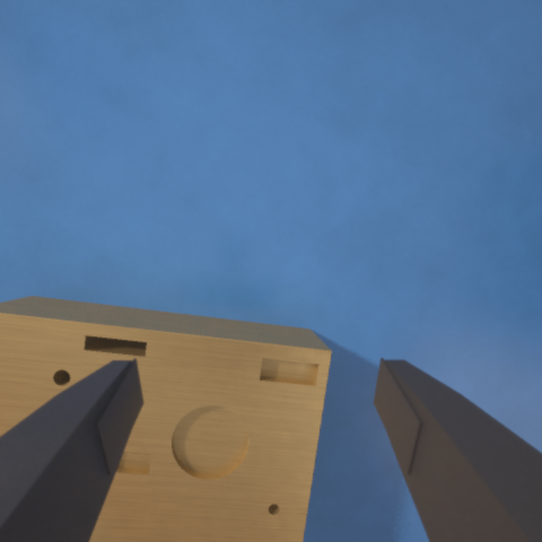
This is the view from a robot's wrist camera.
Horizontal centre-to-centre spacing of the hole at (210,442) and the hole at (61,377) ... 91 millimeters
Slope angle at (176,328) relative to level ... 89°
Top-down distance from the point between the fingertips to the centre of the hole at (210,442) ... 74 millimeters
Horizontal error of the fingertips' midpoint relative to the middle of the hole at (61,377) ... 107 millimeters
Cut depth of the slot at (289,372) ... 6 millimeters
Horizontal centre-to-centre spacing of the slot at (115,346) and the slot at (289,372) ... 100 millimeters
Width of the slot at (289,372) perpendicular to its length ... 13 millimeters
